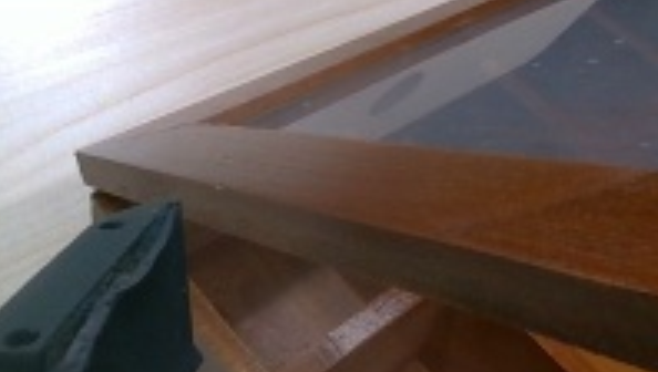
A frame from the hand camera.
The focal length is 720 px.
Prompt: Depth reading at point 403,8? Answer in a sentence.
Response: Its depth is about 337 millimeters.

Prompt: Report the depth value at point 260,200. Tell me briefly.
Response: Roughly 125 millimeters.

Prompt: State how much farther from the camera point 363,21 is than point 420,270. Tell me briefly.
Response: Roughly 234 millimeters.

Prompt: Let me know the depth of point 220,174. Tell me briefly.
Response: 150 millimeters.

